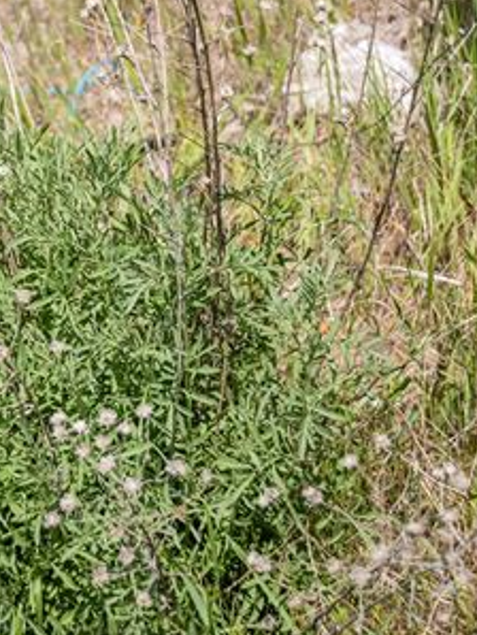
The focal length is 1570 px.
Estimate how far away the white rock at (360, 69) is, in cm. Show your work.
Edge pixels: (291, 75), (416, 74)
Real size ≈ 34.6 cm
Size in pixels = √((416 - 291)² + (75 - 74)²) = 125 px
Depth = focal length × real size / size in pixels = 1570 × 34.6 / 125 = 434.6 cm
